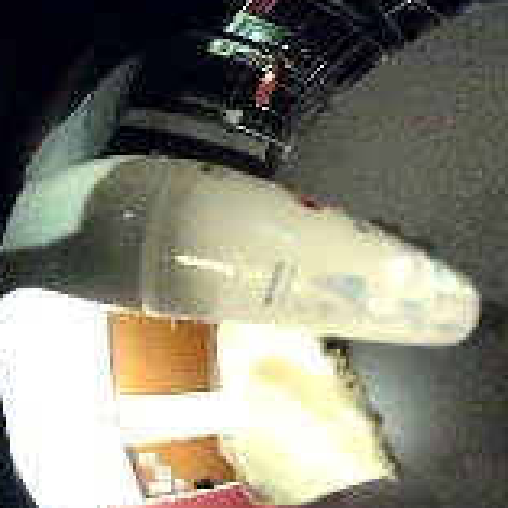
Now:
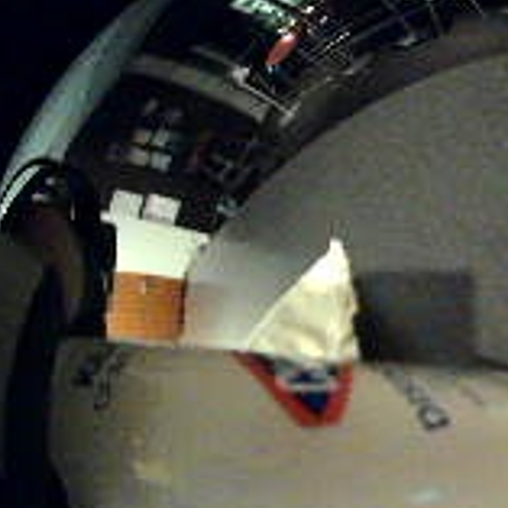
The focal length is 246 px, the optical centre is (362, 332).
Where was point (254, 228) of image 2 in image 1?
hidden
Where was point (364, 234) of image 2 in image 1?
hidden
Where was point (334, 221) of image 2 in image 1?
hidden
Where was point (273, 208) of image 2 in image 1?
hidden
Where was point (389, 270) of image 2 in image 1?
hidden
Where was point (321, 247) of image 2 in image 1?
hidden
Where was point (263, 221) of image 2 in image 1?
hidden
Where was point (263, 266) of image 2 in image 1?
hidden
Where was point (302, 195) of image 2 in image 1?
hidden
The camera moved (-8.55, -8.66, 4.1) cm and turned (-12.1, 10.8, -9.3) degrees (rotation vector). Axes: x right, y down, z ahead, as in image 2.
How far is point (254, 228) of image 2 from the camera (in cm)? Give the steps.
In image 1: hidden, so can't triangulate
Estimated depth ≈ 33.1 cm
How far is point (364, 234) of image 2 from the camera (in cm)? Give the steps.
In image 1: hidden, so can't triangulate
Estimated depth ≈ 21.8 cm
